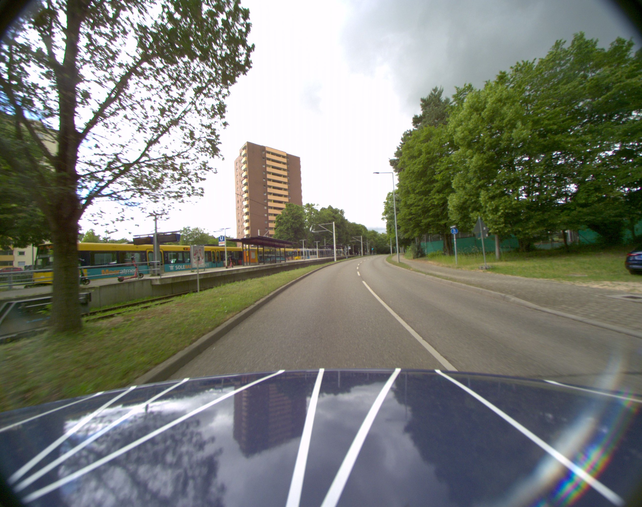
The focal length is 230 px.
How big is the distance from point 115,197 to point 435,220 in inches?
992

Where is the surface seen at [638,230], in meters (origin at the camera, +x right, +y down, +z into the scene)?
(22.69, -1.83, 16.18)

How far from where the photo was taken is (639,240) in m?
14.7

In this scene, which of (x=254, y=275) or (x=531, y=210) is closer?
(x=531, y=210)

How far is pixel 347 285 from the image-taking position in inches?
423

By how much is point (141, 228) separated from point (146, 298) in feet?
29.1

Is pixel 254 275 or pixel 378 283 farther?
pixel 254 275

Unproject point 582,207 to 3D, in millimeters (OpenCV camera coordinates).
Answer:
(16046, -2979, 13888)

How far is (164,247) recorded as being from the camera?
1980 centimetres

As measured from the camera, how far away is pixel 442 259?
19.2 meters

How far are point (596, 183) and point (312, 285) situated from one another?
1658cm

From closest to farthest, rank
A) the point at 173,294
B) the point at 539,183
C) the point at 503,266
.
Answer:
the point at 503,266 < the point at 173,294 < the point at 539,183

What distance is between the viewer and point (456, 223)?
18900 millimetres

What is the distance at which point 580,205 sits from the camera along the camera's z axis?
45.1 ft

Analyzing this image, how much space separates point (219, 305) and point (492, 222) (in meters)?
15.7

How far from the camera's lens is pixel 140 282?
1193 cm

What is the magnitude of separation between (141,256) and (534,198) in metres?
28.1

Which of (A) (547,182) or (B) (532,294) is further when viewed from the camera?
(A) (547,182)

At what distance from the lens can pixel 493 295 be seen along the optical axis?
7.07 metres

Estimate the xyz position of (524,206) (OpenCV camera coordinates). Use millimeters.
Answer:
(11926, -2907, 13281)

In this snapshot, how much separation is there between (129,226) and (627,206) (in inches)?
1035

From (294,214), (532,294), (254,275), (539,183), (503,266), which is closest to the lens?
(532,294)

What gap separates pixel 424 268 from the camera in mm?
17032
